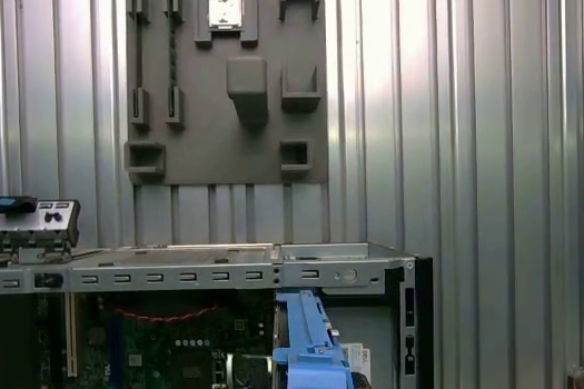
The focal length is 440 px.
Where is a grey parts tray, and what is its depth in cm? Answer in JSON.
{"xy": [228, 48], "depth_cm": 45.5}
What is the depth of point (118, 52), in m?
0.464
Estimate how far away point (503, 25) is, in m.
0.469
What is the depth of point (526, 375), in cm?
47.6
